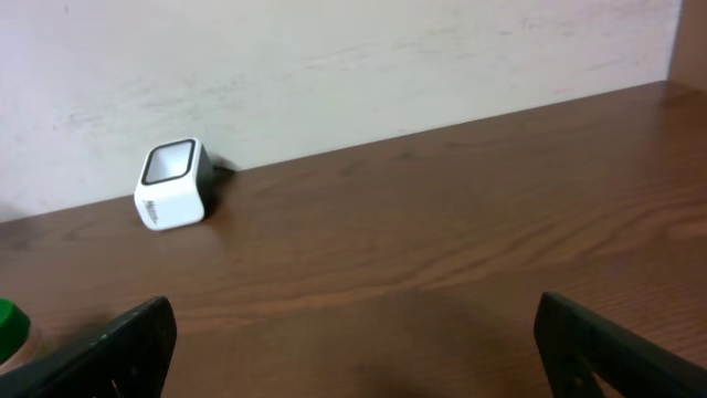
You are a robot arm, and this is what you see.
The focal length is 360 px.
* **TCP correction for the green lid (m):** 0.255 to the left and 0.139 down
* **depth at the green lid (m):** 0.273
